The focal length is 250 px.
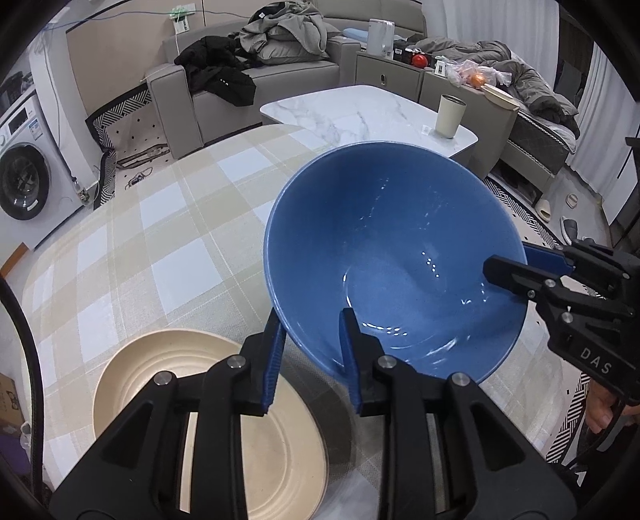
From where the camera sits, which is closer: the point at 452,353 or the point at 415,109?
the point at 452,353

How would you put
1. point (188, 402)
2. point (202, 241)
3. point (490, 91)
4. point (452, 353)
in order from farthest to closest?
point (490, 91) → point (202, 241) → point (452, 353) → point (188, 402)

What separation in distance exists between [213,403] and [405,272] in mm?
207

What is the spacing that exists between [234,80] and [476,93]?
1.674 m

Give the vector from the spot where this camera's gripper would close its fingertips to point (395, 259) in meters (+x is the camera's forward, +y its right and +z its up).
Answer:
(0.098, 0.081, 0.030)

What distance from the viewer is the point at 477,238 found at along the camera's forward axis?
0.188 meters

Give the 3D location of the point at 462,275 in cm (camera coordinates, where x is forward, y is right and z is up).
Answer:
(20.0, 14.3, -2.0)

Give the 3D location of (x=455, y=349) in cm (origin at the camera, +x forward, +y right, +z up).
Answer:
(16.4, 11.7, -7.8)

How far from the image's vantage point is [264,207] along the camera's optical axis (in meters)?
0.371

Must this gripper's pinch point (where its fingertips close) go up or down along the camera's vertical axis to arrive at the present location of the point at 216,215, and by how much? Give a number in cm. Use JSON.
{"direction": "up", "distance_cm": 9.8}

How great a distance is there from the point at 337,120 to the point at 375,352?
3.148ft

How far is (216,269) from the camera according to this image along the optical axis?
12.18 inches

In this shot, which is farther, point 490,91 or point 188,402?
point 490,91

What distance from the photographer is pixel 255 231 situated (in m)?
0.343

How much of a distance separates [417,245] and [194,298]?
272 millimetres

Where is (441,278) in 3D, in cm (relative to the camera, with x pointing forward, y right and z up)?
(21.3, 12.5, -2.3)

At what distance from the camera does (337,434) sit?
20.1 centimetres

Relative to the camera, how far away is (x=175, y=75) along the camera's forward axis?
1.104 m

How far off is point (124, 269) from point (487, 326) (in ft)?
1.582

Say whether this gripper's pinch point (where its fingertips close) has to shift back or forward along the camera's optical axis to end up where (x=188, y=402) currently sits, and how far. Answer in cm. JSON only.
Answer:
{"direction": "back", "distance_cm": 6.4}

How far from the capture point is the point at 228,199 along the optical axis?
39.0 centimetres

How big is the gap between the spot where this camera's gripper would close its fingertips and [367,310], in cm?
9.3

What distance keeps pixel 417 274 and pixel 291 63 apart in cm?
239.8

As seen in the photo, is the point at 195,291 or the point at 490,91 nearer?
the point at 195,291

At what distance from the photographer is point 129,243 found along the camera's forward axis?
0.346 meters

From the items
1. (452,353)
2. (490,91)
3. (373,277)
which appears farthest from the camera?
(490,91)

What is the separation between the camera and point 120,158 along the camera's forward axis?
5.438 feet
